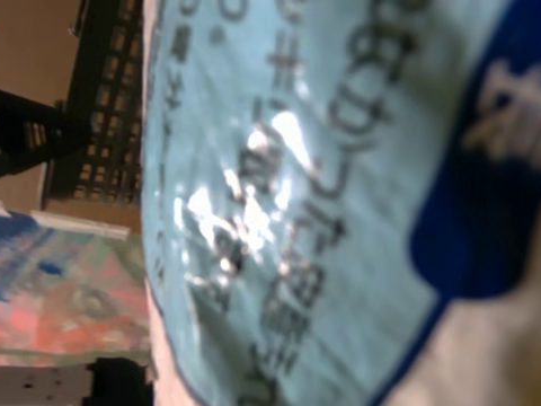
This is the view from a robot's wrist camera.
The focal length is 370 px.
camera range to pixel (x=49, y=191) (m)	0.493
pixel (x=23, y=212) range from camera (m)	0.870
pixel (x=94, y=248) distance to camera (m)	0.976
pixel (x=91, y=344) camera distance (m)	1.093
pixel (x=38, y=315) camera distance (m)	1.006
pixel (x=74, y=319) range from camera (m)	1.045
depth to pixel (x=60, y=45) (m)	0.739
